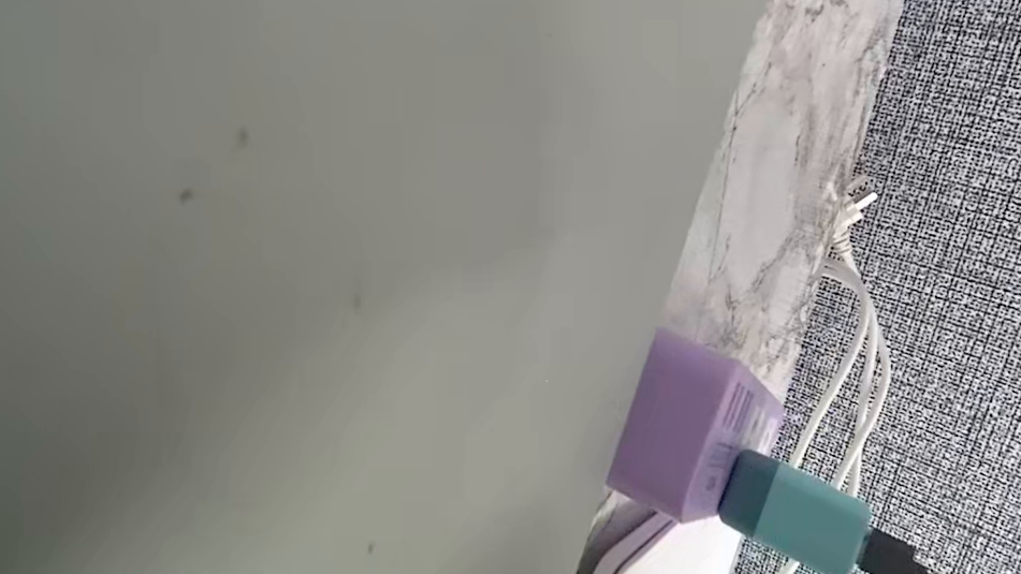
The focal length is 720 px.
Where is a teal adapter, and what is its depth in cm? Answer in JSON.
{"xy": [800, 524], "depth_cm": 24.5}
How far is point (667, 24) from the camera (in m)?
0.131
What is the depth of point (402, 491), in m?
0.101
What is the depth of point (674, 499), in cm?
21.0
